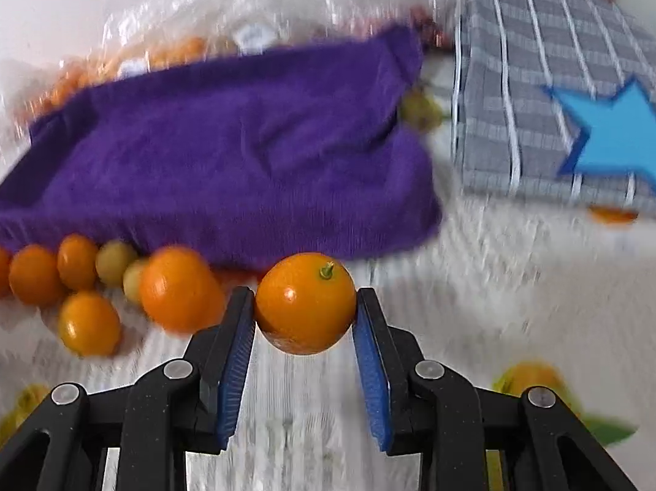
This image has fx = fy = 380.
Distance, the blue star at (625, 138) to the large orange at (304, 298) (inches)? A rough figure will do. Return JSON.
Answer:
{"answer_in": 10}
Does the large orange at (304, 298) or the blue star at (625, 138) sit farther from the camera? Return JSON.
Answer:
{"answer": "blue star"}
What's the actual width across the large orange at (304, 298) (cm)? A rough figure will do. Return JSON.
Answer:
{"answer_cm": 3}
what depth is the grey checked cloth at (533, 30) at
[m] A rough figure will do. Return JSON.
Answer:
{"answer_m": 0.27}
